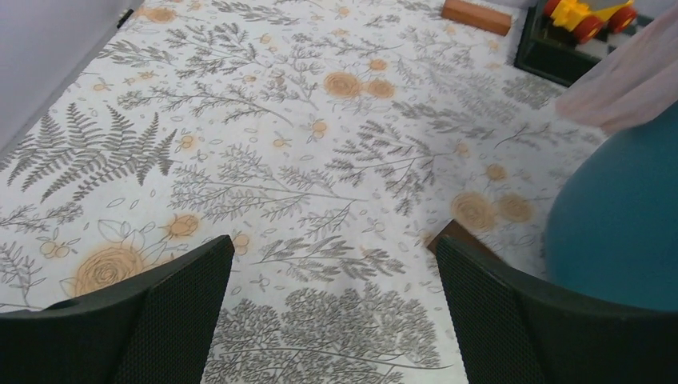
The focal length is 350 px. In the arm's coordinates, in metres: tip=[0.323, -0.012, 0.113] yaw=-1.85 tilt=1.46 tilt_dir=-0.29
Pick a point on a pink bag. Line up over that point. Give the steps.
Pink bag: pixel (624, 92)
Where the gripper would land: (318, 306)
Error right in the image ≈ 0.149 m
Error up in the image ≈ 0.079 m
Image right, in the arm's axes = (cos(yaw), sin(yaw)) = (cos(-1.85), sin(-1.85)) = (-0.276, -0.961)
Image up, in the arm's axes = (-sin(yaw), cos(yaw)) = (0.961, -0.276)
Move = error right * image right + error up * image up = 0.149 * (-0.276, -0.961) + 0.079 * (0.961, -0.276) = (0.035, -0.165) m
New position = tip + move = (0.323, -0.012) + (0.035, -0.165) = (0.358, -0.177) m
Distance to move = sqrt(0.035^2 + (-0.165)^2) = 0.169 m
Lined up to begin with (within 0.02 m)? 0.169 >= 0.02, so no
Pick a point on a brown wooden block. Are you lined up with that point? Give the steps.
Brown wooden block: pixel (467, 18)
Where the gripper would land: (318, 306)
Error right in the image ≈ 0.178 m
Error up in the image ≈ 0.374 m
Image right, in the arm's axes = (cos(yaw), sin(yaw)) = (cos(-1.85), sin(-1.85)) = (-0.276, -0.961)
Image up, in the arm's axes = (-sin(yaw), cos(yaw)) = (0.961, -0.276)
Move = error right * image right + error up * image up = 0.178 * (-0.276, -0.961) + 0.374 * (0.961, -0.276) = (0.310, -0.274) m
New position = tip + move = (0.323, -0.012) + (0.310, -0.274) = (0.633, -0.286) m
Distance to move = sqrt(0.310^2 + (-0.274)^2) = 0.414 m
Lined up (within 0.02 m)? 0.414 >= 0.02, so no
